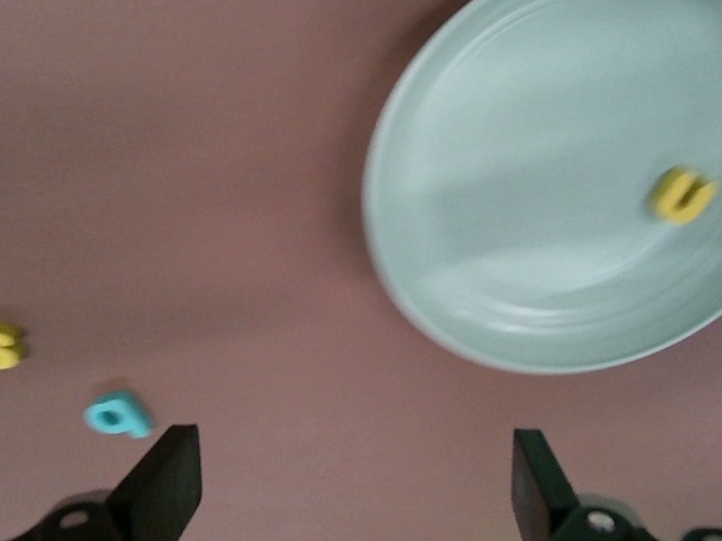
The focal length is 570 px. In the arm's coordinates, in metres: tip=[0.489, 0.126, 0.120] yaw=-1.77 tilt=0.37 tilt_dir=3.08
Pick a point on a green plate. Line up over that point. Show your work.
Green plate: pixel (622, 61)
Going straight down, the gripper lands at: (358, 238)
Gap right in the image ~ 0.113 m
Gap up in the image ~ 0.083 m
Image right, in the arm's axes = (cos(yaw), sin(yaw)) = (cos(-1.77), sin(-1.77)) = (-0.198, -0.980)
Image up, in the arm's axes = (-sin(yaw), cos(yaw)) = (0.980, -0.198)
Move = gap right * image right + gap up * image up = 0.113 * (-0.198, -0.980) + 0.083 * (0.980, -0.198) = (0.059, -0.127) m
New position = tip + move = (0.489, 0.126) + (0.059, -0.127) = (0.548, -0.001) m
Distance to move = sqrt(0.059**2 + (-0.127)**2) = 0.140 m
Lined up to begin with (within 0.02 m)? 0.140 >= 0.02, so no
